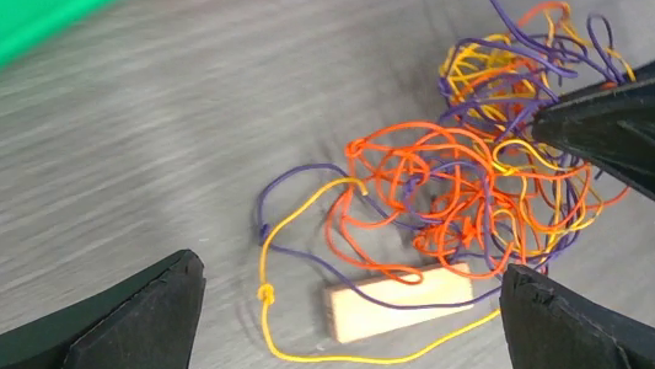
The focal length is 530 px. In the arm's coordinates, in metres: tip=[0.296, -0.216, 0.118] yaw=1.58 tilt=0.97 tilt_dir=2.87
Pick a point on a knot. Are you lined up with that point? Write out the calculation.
Knot: at (264, 294)
Spot straight below the gripper: (266, 254)
Gap right in the image ≈ -0.001 m
Gap up in the image ≈ -0.019 m
Image right, in the arm's axes = (cos(yaw), sin(yaw)) = (cos(1.58), sin(1.58)) = (-0.009, 1.000)
Image up, in the arm's axes = (-sin(yaw), cos(yaw)) = (-1.000, -0.009)
Move = gap right × image right + gap up × image up = -0.001 × (-0.009, 1.000) + (-0.019) × (-1.000, -0.009) = (0.019, -0.001) m
New position = tip + move = (0.296, -0.216) + (0.019, -0.001) = (0.315, -0.217) m
Length of the move = √(0.019² + (-0.001)²) = 0.019 m
Lined up (within 0.02 m)? 0.019 < 0.02, so yes
